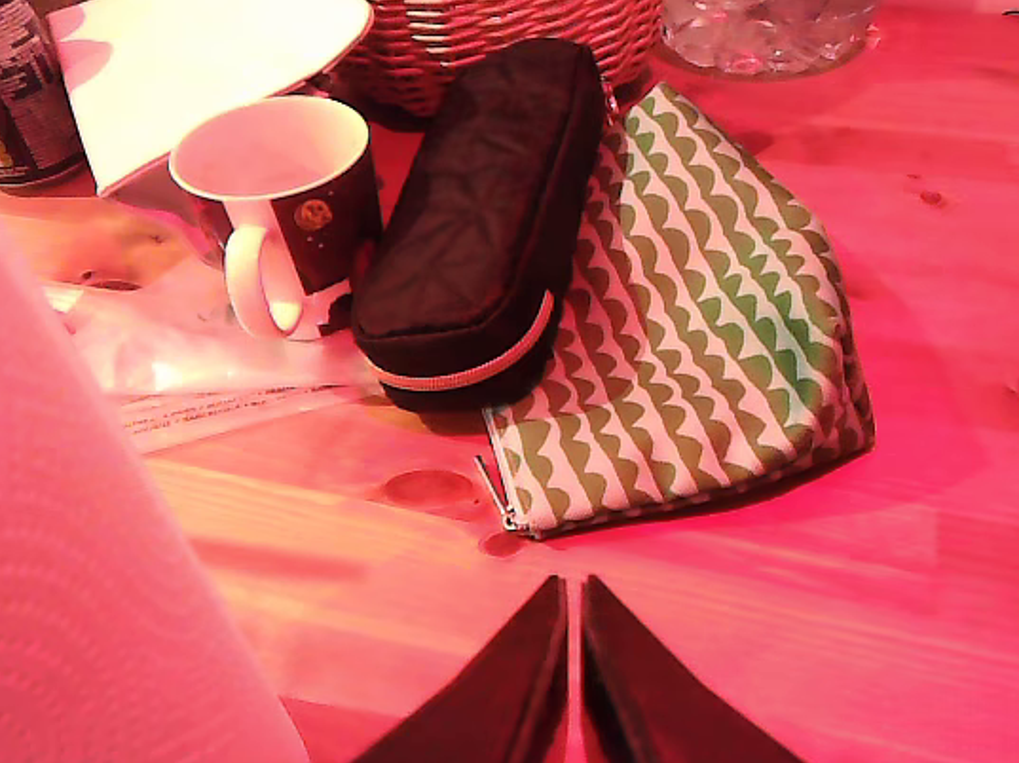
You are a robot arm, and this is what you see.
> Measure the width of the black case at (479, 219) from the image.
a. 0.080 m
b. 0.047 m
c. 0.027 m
a
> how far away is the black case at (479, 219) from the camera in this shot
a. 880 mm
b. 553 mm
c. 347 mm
c
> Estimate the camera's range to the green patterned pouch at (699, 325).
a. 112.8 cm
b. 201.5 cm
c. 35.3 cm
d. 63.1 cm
c
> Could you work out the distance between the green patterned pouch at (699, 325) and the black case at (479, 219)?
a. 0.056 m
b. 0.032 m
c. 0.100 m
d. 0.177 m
c
